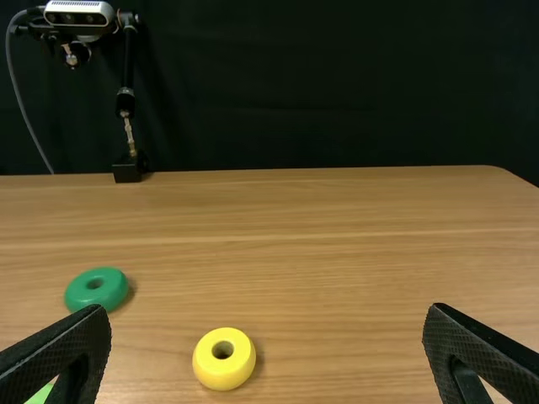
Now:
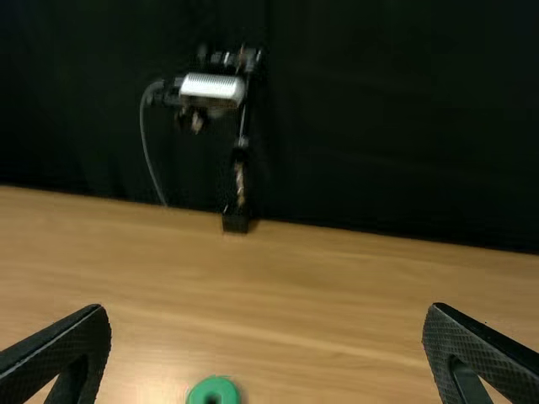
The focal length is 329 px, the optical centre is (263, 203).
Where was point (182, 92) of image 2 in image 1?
[46, 11]
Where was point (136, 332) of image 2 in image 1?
[9, 262]
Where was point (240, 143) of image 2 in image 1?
[124, 91]
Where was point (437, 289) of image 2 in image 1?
[322, 193]
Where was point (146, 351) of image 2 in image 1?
[22, 272]
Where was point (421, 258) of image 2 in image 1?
[306, 177]
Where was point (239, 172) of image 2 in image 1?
[126, 121]
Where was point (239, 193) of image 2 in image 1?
[129, 142]
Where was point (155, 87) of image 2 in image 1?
[18, 15]
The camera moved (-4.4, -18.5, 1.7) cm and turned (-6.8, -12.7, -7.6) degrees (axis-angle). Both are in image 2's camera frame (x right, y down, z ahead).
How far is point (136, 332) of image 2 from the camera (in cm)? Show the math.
In image 1: (9, 262)
Lens distortion: small
With the camera's turn undone = (9, 262) rotated by (6.8, 12.7, 7.6) degrees = (109, 192)
Disparity in y = 192 - 332 = -140 px
Pixels from centre = 192 - 203 = -11 px
Depth = (focal length * move down - pixels from centre * move ahead) / disparity = (329 * (-18.5) - (-11) * 1.7) / (-140) = (-6086.5 - (-18.7)) / (-140) = -6067.8 / (-140) = 43.3 cm
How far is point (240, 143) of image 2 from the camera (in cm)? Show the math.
In image 1: (124, 91)
Lens distortion: small
With the camera's turn undone = (124, 91) rotated by (6.8, 12.7, 7.6) degrees = (217, 41)
Disparity in y = 41 - 143 = -102 px
Pixels from centre = 41 - 203 = -162 px
Depth = (focal length * move down - pixels from centre * move ahead) / disparity = (329 * (-18.5) - (-162) * 1.7) / (-102) = (-6086.5 - (-275.4)) / (-102) = -5811.1 / (-102) = 57.0 cm
